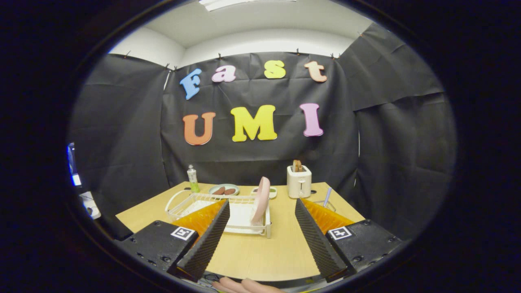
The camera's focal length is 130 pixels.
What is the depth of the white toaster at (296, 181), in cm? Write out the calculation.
Real size ≈ 13.1 cm
Edges: (286, 181), (311, 181)
Apparent size = 311 − 286 = 25 px
Depth = focal length × real size / apparent size = 130 × 13.1 / 25 = 68.1 cm
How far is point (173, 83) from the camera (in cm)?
92.8
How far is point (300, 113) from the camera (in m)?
0.969
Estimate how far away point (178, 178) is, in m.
0.987
